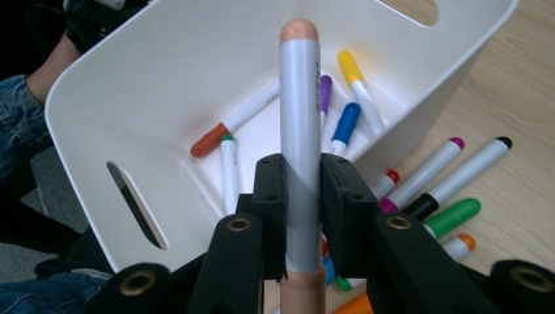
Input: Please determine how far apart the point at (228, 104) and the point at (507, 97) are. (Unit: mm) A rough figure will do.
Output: 278 mm.
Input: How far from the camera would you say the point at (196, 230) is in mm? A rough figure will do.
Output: 248 mm.
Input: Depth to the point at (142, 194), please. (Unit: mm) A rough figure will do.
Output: 214 mm.
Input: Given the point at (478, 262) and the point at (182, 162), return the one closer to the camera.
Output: The point at (478, 262).
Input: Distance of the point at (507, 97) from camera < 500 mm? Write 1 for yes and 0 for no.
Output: 1
